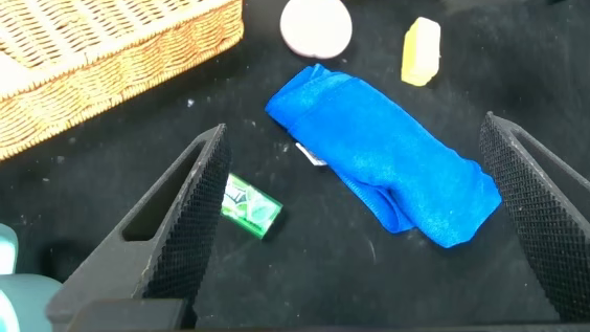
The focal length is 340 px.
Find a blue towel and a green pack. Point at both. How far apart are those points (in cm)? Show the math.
Blue towel: pixel (424, 189), depth: about 26.1 cm
Green pack: pixel (249, 206), depth: about 25.7 cm
Difference across the image: about 13.5 cm
Depth difference = 26.1 - 25.7 = 0.4 cm
Distance = sqrt(difference across the image^2 + depth difference^2) = sqrt(13.5^2 + 0.4^2) = 13.5 cm
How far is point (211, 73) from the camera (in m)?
0.311
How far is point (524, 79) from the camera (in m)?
0.416
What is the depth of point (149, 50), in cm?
25.8
